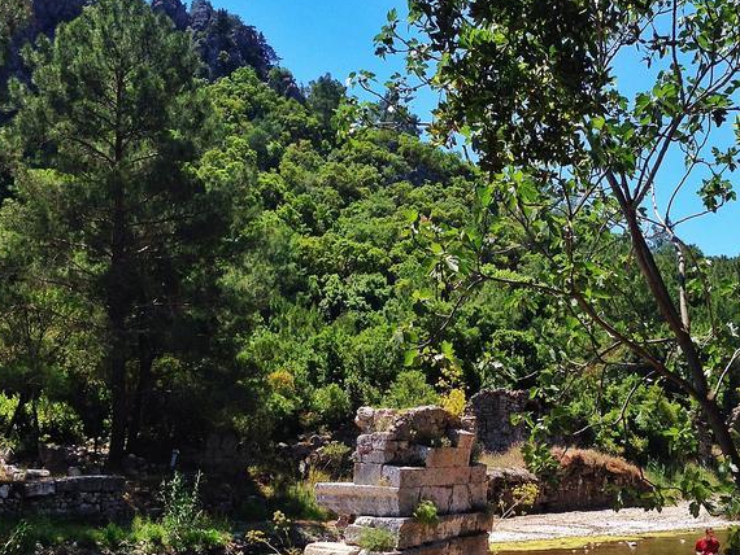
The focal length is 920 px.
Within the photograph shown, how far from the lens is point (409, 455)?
12.2m

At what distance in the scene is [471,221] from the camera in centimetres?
587

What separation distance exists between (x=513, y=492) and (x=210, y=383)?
8956 mm

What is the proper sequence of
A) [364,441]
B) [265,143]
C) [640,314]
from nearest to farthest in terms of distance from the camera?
[640,314] → [364,441] → [265,143]

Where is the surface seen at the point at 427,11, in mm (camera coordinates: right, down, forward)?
(411, -1843, 6493)

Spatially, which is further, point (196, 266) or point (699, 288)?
point (196, 266)

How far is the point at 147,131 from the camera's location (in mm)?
26487

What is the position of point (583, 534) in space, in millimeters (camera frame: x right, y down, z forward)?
(5689, 6877, 23729)

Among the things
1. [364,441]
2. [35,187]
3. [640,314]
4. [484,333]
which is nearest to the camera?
[640,314]

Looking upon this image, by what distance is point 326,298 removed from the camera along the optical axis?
44.0 meters

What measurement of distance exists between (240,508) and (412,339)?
20.2 meters

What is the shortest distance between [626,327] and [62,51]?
22.5 metres

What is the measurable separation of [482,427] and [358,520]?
65.4ft

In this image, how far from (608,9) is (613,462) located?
84.5 ft

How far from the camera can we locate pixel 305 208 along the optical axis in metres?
56.9

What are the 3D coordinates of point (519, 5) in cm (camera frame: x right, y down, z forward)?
(98, -177, 604)

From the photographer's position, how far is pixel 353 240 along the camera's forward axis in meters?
50.2

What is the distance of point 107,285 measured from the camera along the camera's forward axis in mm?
25188

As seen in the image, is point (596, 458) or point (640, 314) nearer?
point (640, 314)

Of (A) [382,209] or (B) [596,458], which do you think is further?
(A) [382,209]

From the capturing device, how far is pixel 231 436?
27.9m

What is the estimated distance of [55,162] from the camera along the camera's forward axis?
26.4m

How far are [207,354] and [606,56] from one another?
20.1 metres
